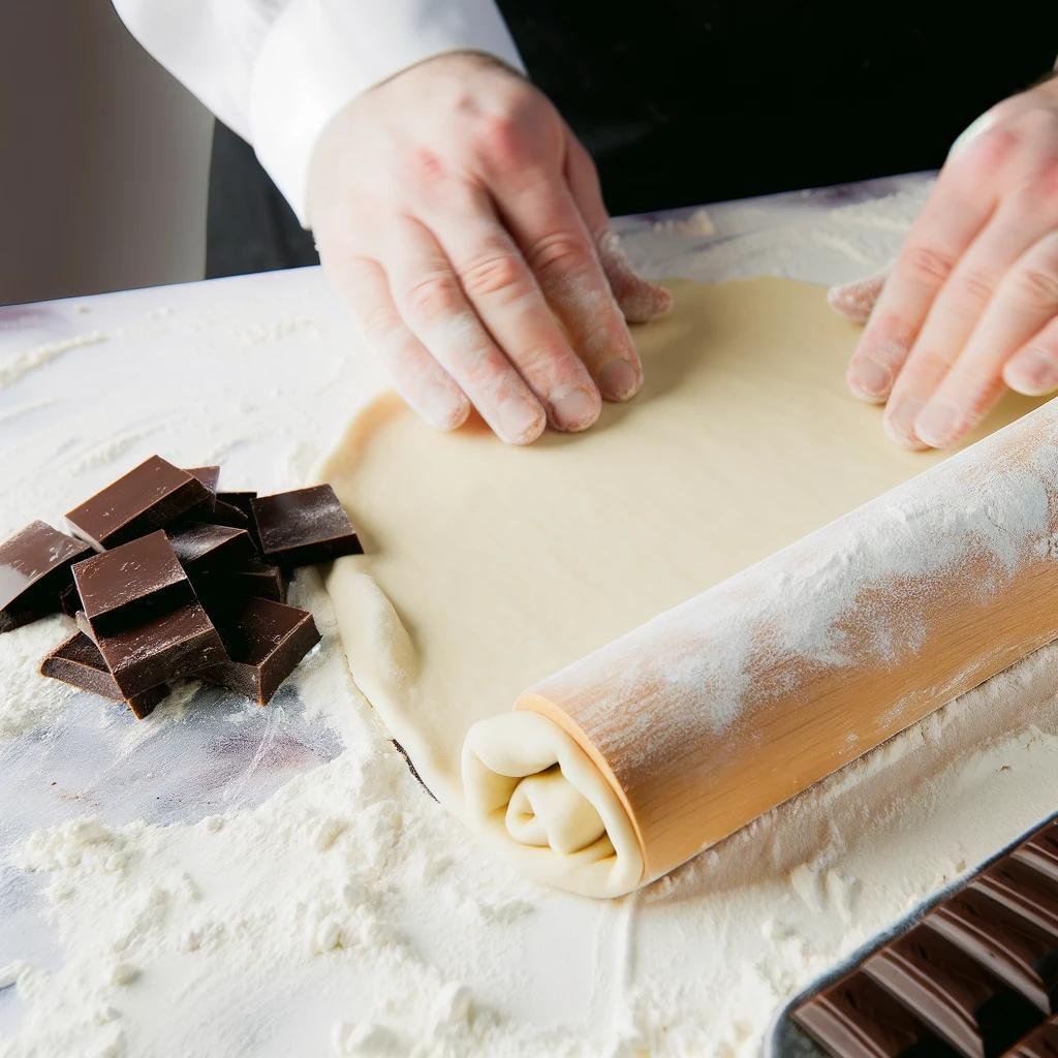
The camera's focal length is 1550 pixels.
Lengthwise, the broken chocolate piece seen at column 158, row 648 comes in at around 4.5 cm.
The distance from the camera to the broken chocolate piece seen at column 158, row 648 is 58.8 cm.
